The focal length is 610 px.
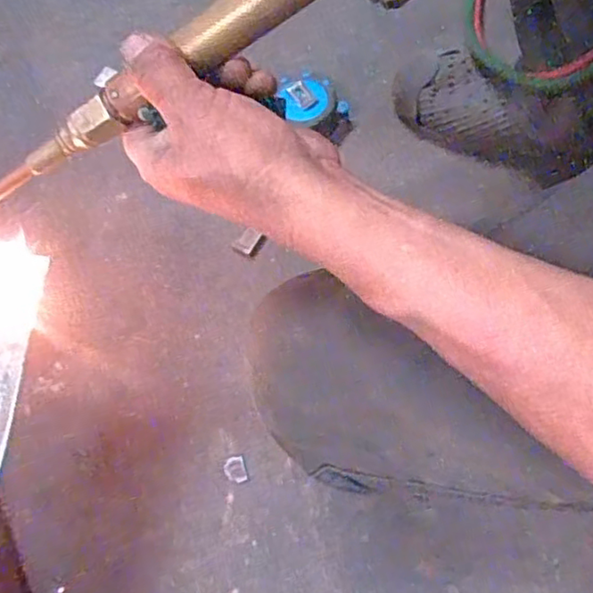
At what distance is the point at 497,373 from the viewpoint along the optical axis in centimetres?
26.6

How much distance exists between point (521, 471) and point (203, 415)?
1.226 ft

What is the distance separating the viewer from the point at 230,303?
0.67 metres

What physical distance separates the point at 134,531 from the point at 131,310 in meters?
0.22

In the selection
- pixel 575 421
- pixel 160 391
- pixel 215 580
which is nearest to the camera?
pixel 575 421

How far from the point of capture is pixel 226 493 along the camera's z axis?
1.977 ft

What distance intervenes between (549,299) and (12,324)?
36.7 cm

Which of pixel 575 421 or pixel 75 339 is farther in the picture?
pixel 75 339

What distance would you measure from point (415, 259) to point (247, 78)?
0.14m

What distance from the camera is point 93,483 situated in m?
0.62

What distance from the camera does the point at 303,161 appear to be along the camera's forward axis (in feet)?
0.95

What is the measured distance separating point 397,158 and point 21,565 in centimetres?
55.7

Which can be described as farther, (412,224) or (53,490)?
(53,490)

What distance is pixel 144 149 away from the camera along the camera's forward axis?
1.089 feet

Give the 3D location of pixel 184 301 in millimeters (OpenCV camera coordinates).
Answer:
(-121, 4, 678)

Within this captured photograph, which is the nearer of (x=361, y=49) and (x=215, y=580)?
(x=215, y=580)

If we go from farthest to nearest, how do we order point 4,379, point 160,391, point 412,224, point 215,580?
point 160,391
point 215,580
point 4,379
point 412,224

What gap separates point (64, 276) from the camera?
0.69 metres

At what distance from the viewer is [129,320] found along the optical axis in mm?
675

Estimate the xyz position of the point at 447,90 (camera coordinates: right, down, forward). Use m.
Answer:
(0.166, -0.227, 0.644)

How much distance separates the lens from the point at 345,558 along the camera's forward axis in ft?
1.87

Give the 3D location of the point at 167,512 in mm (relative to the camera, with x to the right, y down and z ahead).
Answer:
(-121, 204, 609)

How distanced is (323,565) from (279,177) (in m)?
0.42
